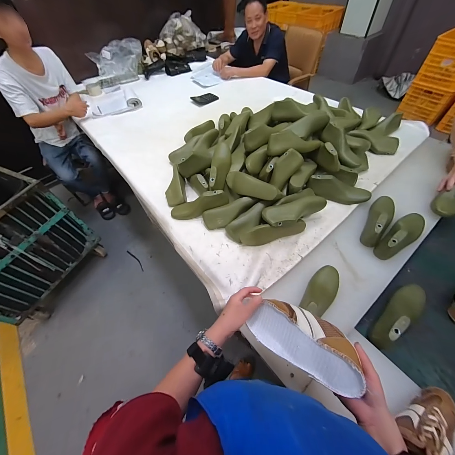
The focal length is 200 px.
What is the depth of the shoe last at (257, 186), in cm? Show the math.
Edge pixels: (227, 175), (280, 198)
Real span ≈ 22.1 cm
Span in the image = sqrt((280 - 227)^2 + (198 - 175)^2) = 58 px
Depth = focal length * real span / span in the image = 200 * 22.1 / 58 = 76.2 cm
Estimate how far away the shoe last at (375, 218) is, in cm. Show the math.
Edge pixels: (387, 196), (369, 247)
Real span ≈ 19.5 cm
Span in the image = sqrt((387 - 369)^2 + (247 - 196)^2) = 54 px
Depth = focal length * real span / span in the image = 200 * 19.5 / 54 = 72.2 cm
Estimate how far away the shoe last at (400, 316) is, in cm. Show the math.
Edge pixels: (421, 287), (374, 345)
Real span ≈ 21.3 cm
Span in the image = sqrt((421 - 374)^2 + (345 - 287)^2) = 75 px
Depth = focal length * real span / span in the image = 200 * 21.3 / 75 = 56.8 cm
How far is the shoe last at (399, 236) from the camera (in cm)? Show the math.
Edge pixels: (373, 253), (424, 218)
Real span ≈ 20.7 cm
Span in the image = sqrt((424 - 373)^2 + (253 - 218)^2) = 62 px
Depth = focal length * real span / span in the image = 200 * 20.7 / 62 = 66.8 cm
